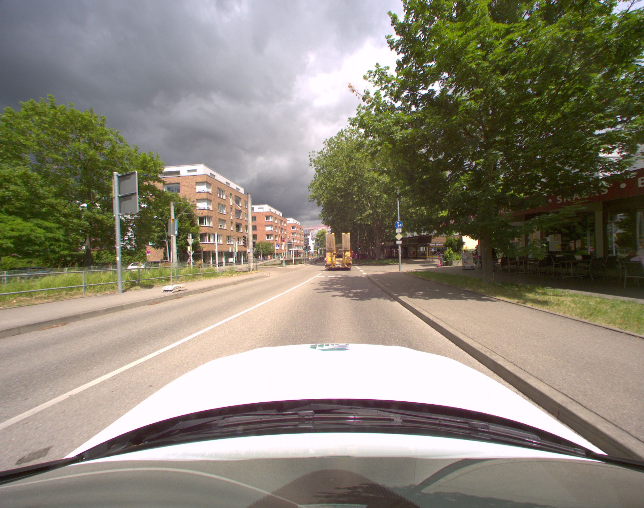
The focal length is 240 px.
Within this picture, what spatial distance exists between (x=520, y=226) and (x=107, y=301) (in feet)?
42.1

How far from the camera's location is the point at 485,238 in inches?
350

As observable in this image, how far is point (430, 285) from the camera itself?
990 cm

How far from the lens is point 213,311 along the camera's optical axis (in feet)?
22.2

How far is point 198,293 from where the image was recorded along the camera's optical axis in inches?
391

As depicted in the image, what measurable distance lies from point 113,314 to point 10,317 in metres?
1.83

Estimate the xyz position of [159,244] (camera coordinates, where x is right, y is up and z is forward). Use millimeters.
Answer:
(-22955, 1107, 33135)

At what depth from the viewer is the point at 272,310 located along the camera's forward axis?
22.3 ft

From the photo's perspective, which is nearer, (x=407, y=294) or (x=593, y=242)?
(x=407, y=294)

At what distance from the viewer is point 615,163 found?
6.82m

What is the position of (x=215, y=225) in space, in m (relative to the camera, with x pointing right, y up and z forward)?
(-19.11, 4.61, 41.32)

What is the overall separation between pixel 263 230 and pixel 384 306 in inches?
2707

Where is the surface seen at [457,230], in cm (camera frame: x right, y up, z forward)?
(430, 73, 790)

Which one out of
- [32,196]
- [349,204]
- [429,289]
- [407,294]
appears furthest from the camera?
[349,204]

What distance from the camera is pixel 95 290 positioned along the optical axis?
9.47m

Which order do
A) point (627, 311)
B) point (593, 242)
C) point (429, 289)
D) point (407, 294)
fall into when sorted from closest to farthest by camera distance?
point (627, 311), point (407, 294), point (429, 289), point (593, 242)

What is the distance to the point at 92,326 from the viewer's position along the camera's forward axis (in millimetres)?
5372

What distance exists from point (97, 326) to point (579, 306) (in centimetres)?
1078

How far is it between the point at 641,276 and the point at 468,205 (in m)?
5.65

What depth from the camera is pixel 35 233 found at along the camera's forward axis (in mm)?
15549

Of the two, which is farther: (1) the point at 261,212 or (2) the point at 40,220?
(1) the point at 261,212

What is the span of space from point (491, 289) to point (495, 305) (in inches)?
85.3

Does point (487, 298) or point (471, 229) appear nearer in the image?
point (487, 298)
